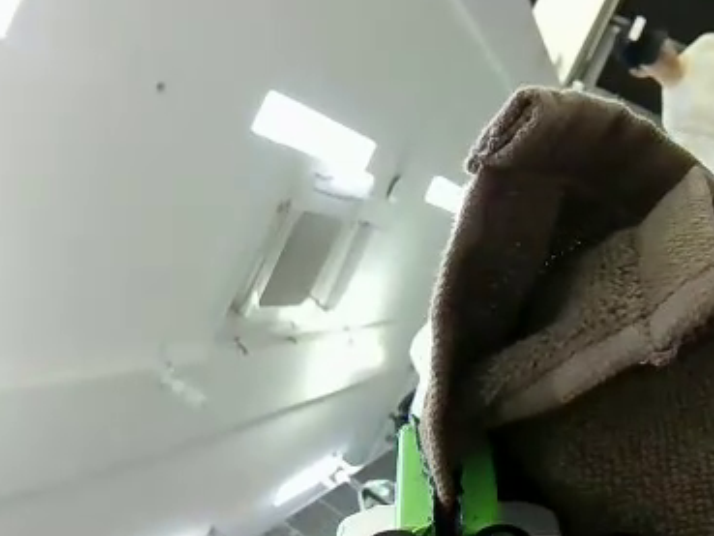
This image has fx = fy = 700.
farther object (the spot at (231, 517) | the spot at (161, 281)):
the spot at (231, 517)
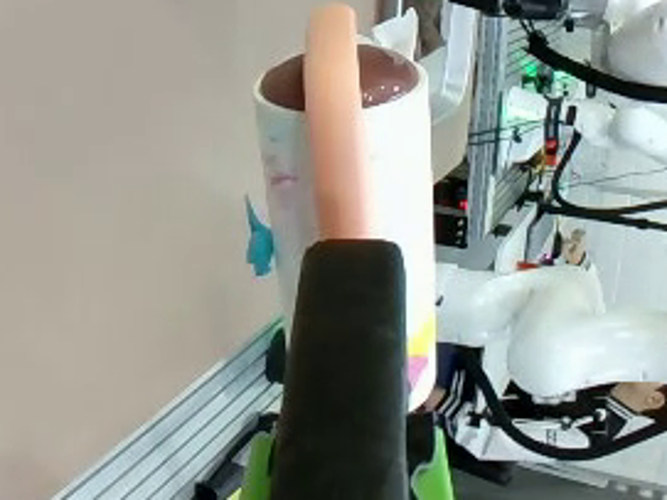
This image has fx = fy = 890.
farther object (the spot at (126, 198) | the spot at (646, 286)):
the spot at (646, 286)
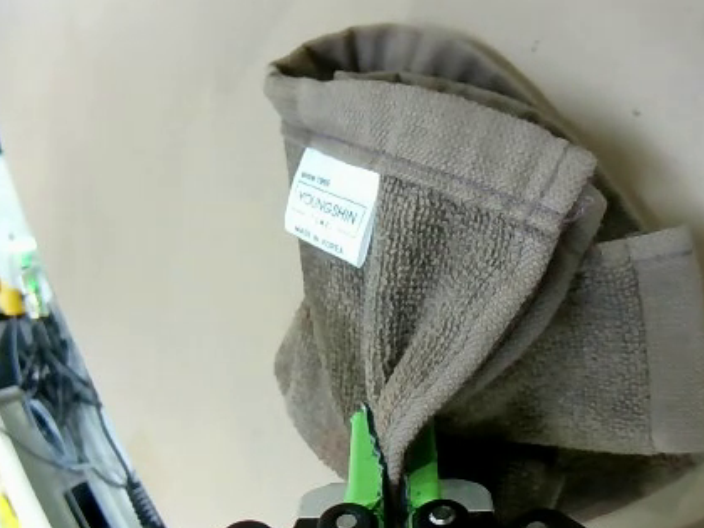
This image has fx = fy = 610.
farther object (the spot at (555, 429) | the spot at (94, 200)):
the spot at (94, 200)
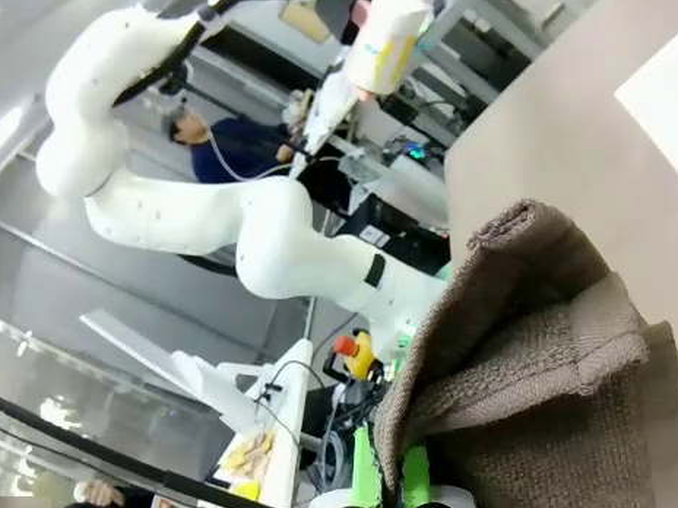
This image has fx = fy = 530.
farther object (the spot at (186, 279) | the spot at (553, 483)):
the spot at (186, 279)
